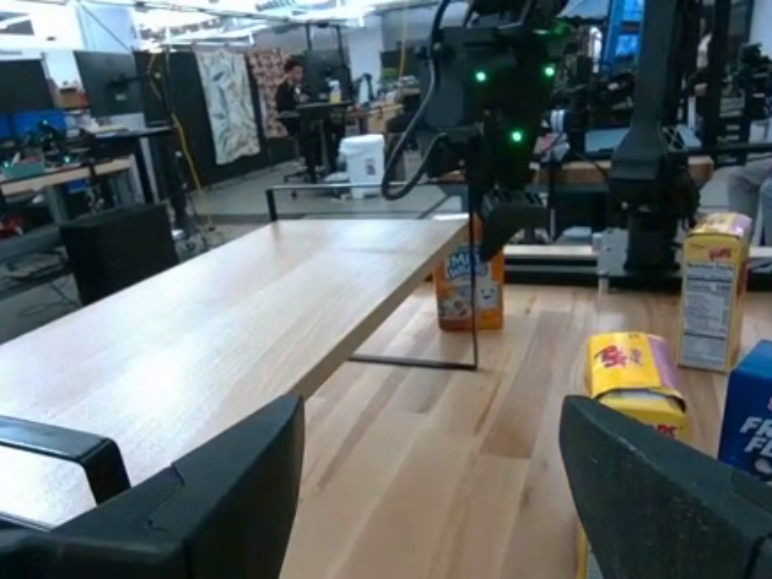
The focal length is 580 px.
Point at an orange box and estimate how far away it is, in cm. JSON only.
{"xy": [452, 298], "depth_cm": 62.9}
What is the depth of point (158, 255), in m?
3.46
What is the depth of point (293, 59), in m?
4.92
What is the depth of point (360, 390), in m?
0.54
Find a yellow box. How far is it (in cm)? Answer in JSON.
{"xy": [716, 245], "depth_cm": 46.7}
